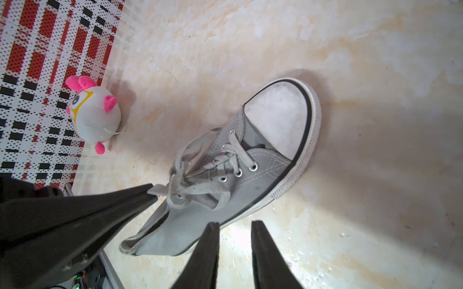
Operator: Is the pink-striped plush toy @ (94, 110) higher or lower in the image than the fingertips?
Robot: The pink-striped plush toy @ (94, 110) is higher in the image.
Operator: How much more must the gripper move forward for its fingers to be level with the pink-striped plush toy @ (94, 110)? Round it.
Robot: The pink-striped plush toy @ (94, 110): 28 cm.
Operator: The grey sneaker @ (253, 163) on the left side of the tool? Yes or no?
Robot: No.
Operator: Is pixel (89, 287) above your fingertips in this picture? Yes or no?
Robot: No.
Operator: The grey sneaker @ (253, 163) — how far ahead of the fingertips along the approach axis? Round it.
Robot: 6 cm ahead.
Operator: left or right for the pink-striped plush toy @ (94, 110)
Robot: left
